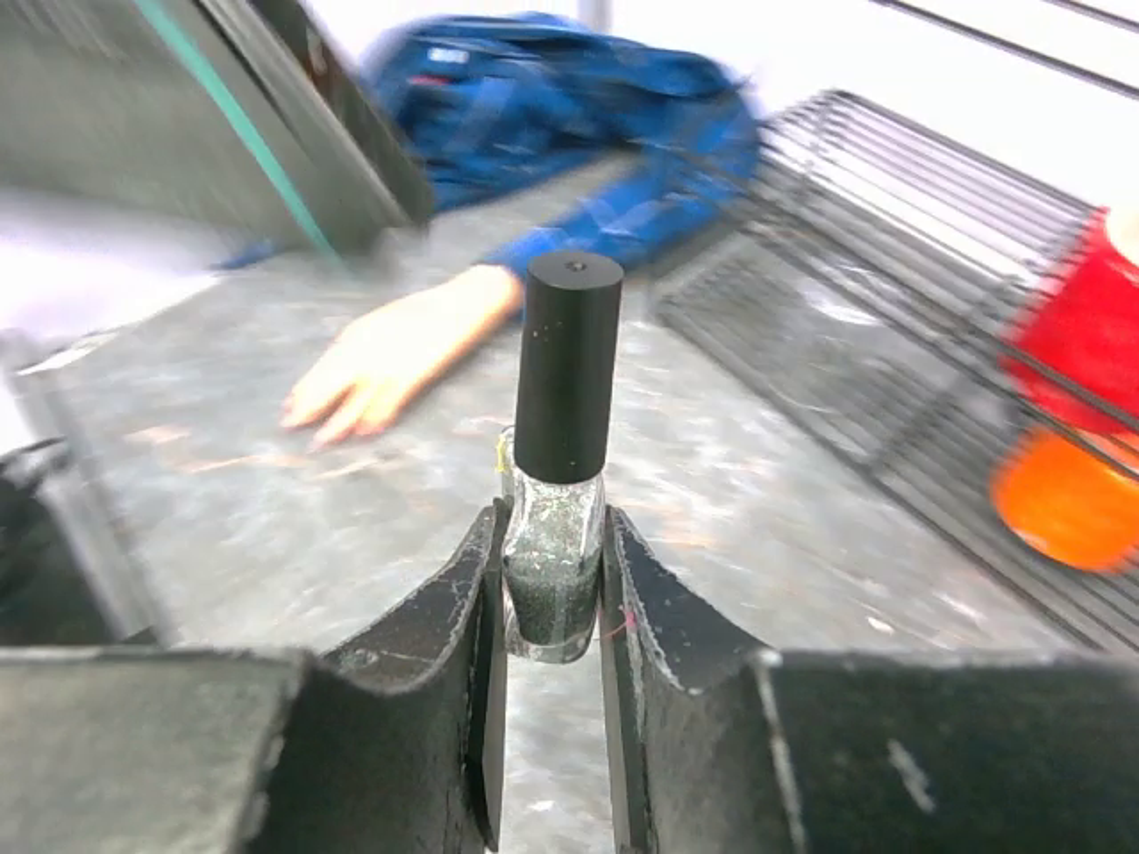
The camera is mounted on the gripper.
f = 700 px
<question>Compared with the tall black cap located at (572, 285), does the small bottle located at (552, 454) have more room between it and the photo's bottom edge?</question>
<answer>no</answer>
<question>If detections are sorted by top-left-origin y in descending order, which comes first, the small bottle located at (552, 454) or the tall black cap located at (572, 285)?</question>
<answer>the small bottle</answer>
